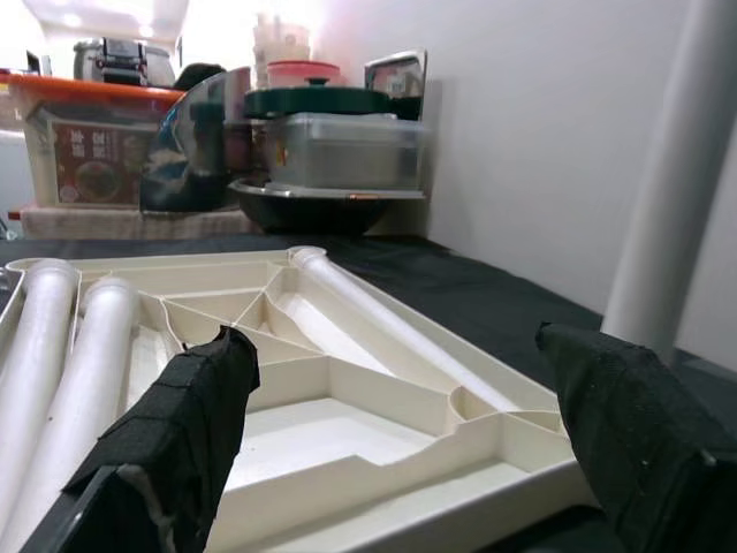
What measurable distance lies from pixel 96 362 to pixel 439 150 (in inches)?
31.06

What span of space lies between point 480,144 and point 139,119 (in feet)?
2.575

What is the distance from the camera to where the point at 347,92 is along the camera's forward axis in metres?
0.914

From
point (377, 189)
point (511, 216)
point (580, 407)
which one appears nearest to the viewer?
point (580, 407)

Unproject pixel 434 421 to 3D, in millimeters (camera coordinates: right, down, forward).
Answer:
(43, 100, 324)

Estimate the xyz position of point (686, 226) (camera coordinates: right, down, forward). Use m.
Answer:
(0.165, -0.026, 0.244)

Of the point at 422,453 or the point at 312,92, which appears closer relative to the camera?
the point at 422,453

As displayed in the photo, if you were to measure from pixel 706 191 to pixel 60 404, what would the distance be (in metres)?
0.365

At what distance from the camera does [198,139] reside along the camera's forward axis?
1.169 metres

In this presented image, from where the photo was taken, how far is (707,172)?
238 millimetres

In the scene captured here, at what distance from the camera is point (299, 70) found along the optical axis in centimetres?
119.7

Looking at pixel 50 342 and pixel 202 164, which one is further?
pixel 202 164

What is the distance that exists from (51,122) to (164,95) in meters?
0.247

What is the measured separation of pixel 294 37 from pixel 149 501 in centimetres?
155.0

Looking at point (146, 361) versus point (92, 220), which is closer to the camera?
point (146, 361)

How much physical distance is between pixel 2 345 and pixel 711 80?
0.486 metres

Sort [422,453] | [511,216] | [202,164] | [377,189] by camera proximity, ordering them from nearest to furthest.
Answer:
1. [422,453]
2. [511,216]
3. [377,189]
4. [202,164]

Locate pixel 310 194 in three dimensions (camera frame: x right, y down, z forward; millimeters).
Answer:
(-117, -157, 891)

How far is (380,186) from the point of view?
96.4 centimetres

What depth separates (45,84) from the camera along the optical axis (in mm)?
1008

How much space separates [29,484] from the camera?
0.206 metres

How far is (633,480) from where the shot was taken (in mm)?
72

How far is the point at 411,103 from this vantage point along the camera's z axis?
97.0cm
